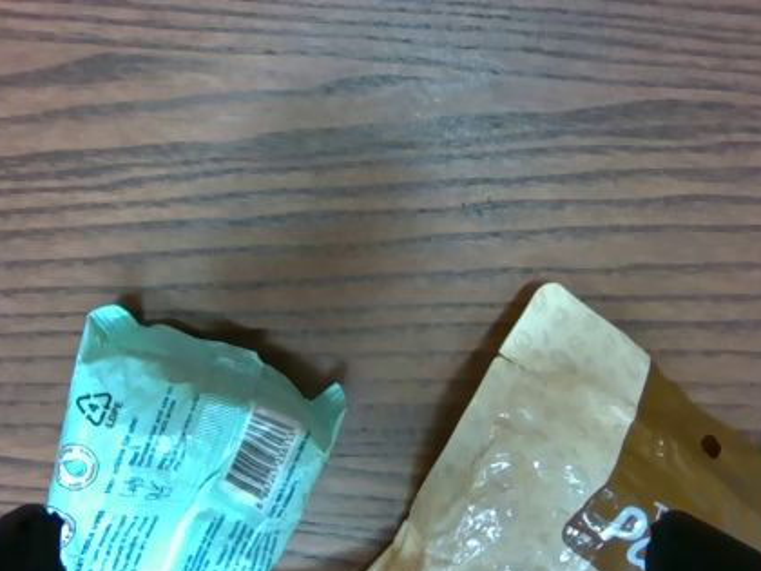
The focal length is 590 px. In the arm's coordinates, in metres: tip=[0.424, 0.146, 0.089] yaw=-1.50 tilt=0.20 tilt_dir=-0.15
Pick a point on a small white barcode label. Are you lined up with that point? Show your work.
Small white barcode label: at (274, 432)
Spot straight below the gripper: (355, 366)
Offset right in the image ≈ -0.023 m
Offset up in the image ≈ -0.013 m
Image right, in the arm's axes = (cos(yaw), sin(yaw)) = (cos(-1.50), sin(-1.50)) = (0.071, -0.997)
Image up, in the arm's axes = (-sin(yaw), cos(yaw)) = (0.997, 0.071)
Move = offset right * image right + offset up * image up = -0.023 * (0.071, -0.997) + (-0.013) * (0.997, 0.071) = (-0.015, 0.022) m
Goal = tip + move = (0.424, 0.146) + (-0.015, 0.022) = (0.409, 0.168) m
Length of the move = sqrt((-0.015)^2 + 0.022^2) = 0.027 m
Lined up (within 0.02 m)? 0.027 >= 0.02, so no
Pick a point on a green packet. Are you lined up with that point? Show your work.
Green packet: at (198, 441)
Spot straight below the gripper: (355, 366)
Offset right in the image ≈ -0.044 m
Offset up in the image ≈ -0.015 m
Image right, in the arm's axes = (cos(yaw), sin(yaw)) = (cos(-1.50), sin(-1.50)) = (0.071, -0.997)
Image up, in the arm's axes = (-sin(yaw), cos(yaw)) = (0.997, 0.071)
Move = offset right * image right + offset up * image up = -0.044 * (0.071, -0.997) + (-0.015) * (0.997, 0.071) = (-0.018, 0.043) m
Goal = tip + move = (0.424, 0.146) + (-0.018, 0.043) = (0.406, 0.189) m
Length of the move = sqrt((-0.018)^2 + 0.043^2) = 0.047 m
Lined up (within 0.02 m)? 0.047 >= 0.02, so no
